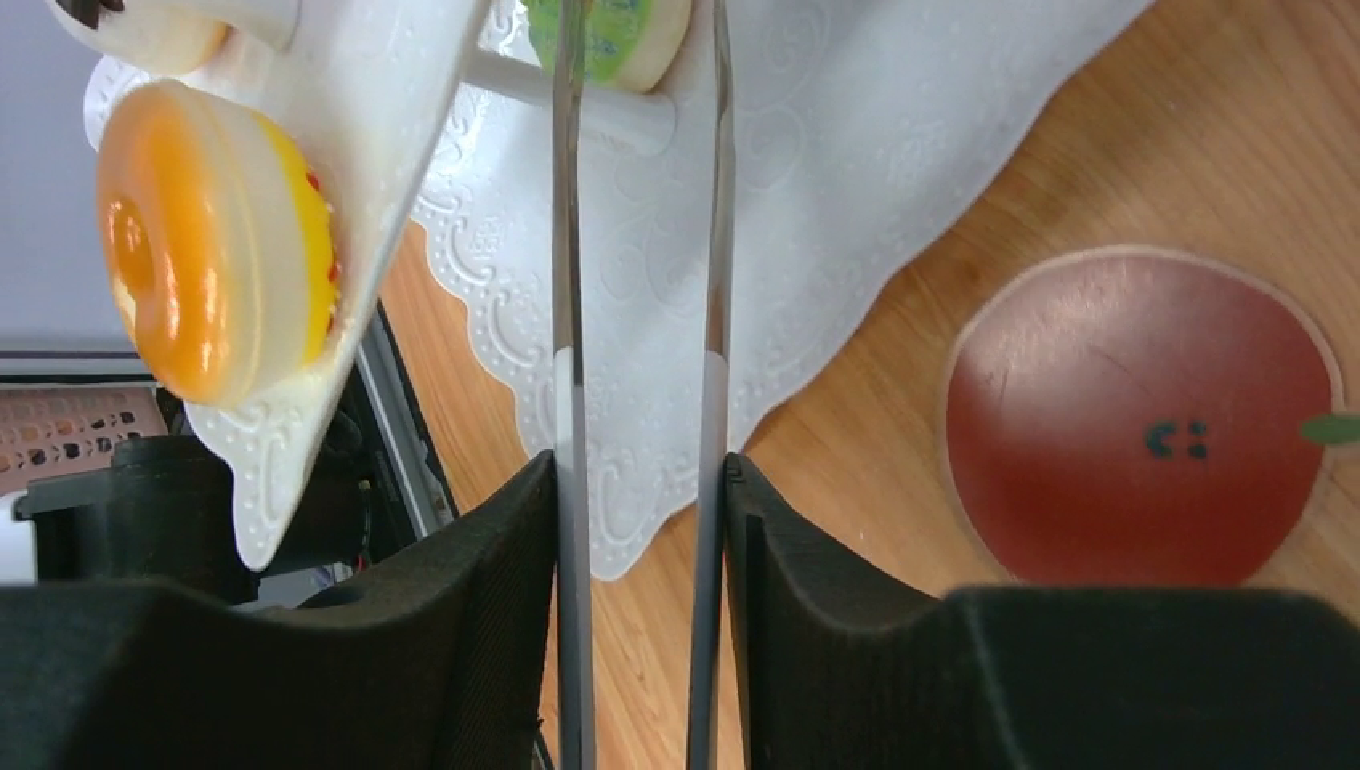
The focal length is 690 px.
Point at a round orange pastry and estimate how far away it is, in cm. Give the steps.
Location: (214, 212)
Edges: (193, 90), (244, 397)
Apparent size = sqrt((244 - 193)^2 + (397 - 90)^2) = 311 px
True size ≈ 6.2 cm
Depth = focal length * true size / apparent size = 690 * 6.2 / 311 = 13.8 cm
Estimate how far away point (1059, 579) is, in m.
0.171
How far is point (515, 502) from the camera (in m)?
0.110
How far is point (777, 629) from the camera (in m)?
0.067
